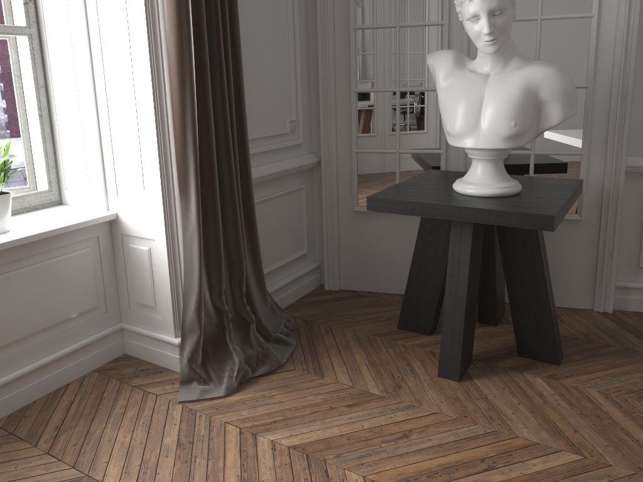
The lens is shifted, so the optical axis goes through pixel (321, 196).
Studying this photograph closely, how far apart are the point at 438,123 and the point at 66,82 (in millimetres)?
1829

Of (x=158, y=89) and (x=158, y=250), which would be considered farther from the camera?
(x=158, y=250)

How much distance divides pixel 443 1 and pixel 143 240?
188 cm

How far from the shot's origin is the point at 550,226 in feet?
6.51

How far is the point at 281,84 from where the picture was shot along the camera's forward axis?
9.64 feet

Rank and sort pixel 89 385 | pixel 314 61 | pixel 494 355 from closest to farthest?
pixel 89 385 < pixel 494 355 < pixel 314 61

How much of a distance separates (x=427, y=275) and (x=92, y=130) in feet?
5.46

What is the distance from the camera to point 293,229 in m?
3.14

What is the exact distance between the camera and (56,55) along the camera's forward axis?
2452mm

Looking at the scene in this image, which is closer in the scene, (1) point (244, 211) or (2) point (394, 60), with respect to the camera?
(1) point (244, 211)

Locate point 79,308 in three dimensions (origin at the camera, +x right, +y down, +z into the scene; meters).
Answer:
(-1.05, 0.49, 2.41)

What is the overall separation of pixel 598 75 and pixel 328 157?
56.6 inches

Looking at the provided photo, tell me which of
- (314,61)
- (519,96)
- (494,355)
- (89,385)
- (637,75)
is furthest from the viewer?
(314,61)

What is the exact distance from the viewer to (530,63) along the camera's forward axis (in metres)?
2.27

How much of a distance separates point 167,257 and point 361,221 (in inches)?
48.5

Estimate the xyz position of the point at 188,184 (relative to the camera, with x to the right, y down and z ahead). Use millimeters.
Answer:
(-541, -45, 2249)

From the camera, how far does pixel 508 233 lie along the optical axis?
241 cm

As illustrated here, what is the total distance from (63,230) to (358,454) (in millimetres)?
1434

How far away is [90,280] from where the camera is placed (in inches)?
96.3

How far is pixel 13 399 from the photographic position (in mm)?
2176

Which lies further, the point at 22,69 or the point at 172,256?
the point at 22,69

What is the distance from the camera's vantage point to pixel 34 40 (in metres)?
2.45

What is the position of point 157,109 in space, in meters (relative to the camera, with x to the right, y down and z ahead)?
(-0.66, -0.35, 2.23)
